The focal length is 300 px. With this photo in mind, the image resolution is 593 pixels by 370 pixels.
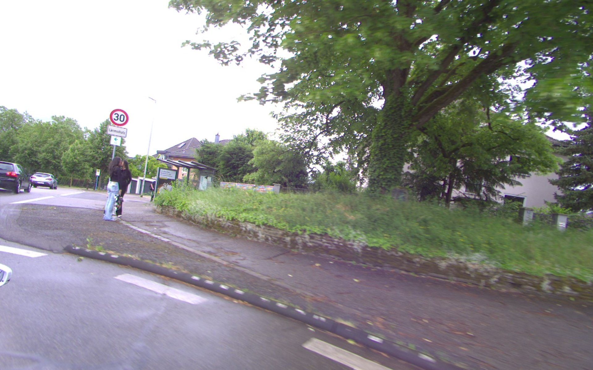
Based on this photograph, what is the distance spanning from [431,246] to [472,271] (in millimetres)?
844

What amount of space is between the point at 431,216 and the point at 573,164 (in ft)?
56.9

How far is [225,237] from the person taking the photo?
25.6ft

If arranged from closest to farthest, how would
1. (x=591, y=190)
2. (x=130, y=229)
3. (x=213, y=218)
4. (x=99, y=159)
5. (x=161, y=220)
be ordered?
(x=130, y=229), (x=213, y=218), (x=161, y=220), (x=591, y=190), (x=99, y=159)

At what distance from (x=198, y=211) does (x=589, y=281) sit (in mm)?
8945

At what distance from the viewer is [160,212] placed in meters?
11.3

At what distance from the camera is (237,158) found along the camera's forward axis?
19.5 metres

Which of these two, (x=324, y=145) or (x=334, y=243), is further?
(x=324, y=145)

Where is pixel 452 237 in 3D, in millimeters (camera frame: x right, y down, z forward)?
(3245, 895, 6413)

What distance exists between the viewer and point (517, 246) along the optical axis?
641 cm

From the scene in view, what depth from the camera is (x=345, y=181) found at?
1734 cm

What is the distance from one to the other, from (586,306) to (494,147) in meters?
9.91

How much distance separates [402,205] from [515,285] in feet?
9.53

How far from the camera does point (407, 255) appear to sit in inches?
242

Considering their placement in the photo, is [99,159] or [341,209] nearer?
[341,209]

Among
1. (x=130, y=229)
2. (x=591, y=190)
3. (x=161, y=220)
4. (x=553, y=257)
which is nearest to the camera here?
(x=553, y=257)

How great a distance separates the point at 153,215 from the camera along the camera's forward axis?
10.4 metres

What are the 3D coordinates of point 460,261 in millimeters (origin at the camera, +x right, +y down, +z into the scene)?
(3141, 1256, 5873)

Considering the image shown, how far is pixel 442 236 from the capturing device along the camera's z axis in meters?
6.23

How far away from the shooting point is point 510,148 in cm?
1410

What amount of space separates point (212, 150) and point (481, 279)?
18381 mm

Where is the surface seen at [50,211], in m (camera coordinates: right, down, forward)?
(-7.03, 0.51, 8.64)
